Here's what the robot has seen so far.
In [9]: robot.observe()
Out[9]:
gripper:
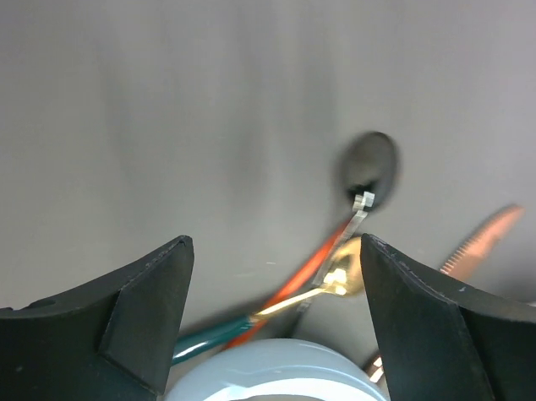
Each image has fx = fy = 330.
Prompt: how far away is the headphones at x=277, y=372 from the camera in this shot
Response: 0.197 metres

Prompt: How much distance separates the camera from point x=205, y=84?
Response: 0.193 metres

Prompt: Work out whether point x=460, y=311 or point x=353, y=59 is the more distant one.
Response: point x=353, y=59

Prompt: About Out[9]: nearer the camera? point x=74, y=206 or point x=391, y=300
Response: point x=391, y=300

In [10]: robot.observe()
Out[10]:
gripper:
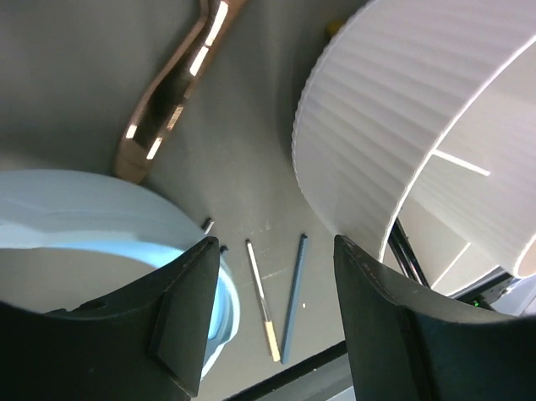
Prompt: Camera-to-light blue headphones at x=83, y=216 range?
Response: 0.115 metres

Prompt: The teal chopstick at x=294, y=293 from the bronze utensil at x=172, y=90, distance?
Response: 0.204 metres

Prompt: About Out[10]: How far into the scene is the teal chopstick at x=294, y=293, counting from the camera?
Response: 0.288 metres

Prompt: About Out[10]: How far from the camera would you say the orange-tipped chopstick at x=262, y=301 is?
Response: 0.277 metres

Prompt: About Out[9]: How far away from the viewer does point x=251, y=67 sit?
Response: 0.193 metres

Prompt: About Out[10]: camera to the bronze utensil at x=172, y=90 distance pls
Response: 0.146 metres

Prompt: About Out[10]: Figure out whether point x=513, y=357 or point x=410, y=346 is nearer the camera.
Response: point x=513, y=357

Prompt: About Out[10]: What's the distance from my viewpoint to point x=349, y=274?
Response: 0.116 metres

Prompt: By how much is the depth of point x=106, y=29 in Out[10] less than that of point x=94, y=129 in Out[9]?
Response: 0.067 metres

